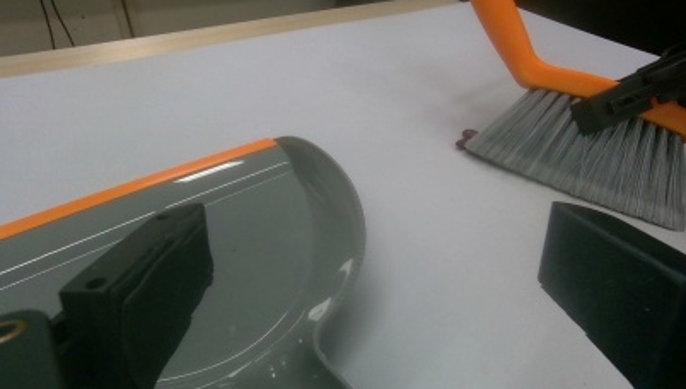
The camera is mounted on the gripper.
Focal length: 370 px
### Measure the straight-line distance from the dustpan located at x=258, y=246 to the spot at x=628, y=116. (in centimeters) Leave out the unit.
24.0

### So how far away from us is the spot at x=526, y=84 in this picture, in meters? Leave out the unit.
0.260

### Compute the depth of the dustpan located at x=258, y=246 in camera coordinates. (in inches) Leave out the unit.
7.6

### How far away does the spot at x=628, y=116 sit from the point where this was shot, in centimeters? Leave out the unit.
23.3

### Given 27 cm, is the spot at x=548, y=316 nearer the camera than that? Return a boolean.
true

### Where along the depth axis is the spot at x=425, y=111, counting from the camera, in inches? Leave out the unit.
12.5

